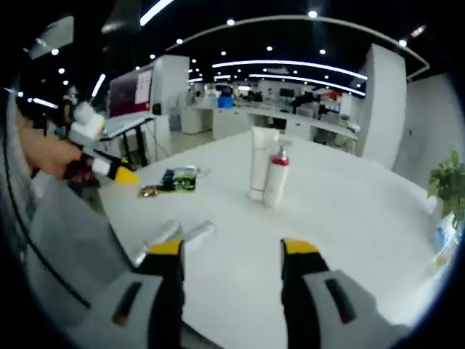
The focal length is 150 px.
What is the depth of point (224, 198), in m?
0.397
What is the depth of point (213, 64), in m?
4.698
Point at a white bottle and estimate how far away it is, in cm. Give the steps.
Position in the image: (278, 170)
Edges: (268, 172), (286, 176)
Size in the image = √((286 − 268)² + (176 − 172)²) = 18 px
True size ≈ 4.1 cm
Depth = focal length × true size / size in the image = 150 × 4.1 / 18 = 34.2 cm
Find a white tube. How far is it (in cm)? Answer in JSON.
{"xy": [264, 137], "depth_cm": 32.2}
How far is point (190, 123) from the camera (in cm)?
364.2
